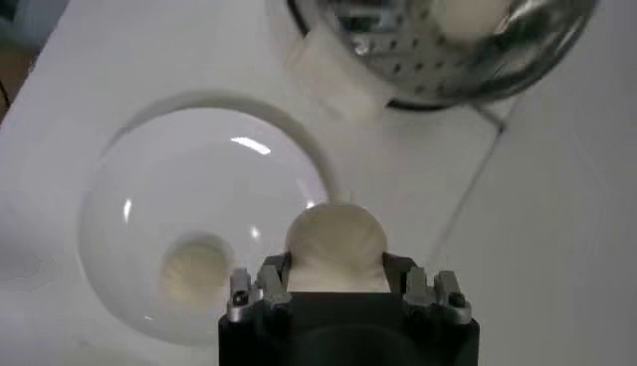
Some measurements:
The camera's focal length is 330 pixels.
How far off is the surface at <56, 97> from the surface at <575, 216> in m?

Around 0.823 meters.

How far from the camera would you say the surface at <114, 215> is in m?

Around 0.401 meters.

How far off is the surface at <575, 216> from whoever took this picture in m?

Around 0.597 meters.

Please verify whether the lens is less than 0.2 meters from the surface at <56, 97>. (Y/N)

N.

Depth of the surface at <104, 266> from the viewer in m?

Around 0.405 meters.

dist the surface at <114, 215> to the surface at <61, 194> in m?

Around 0.064 meters.

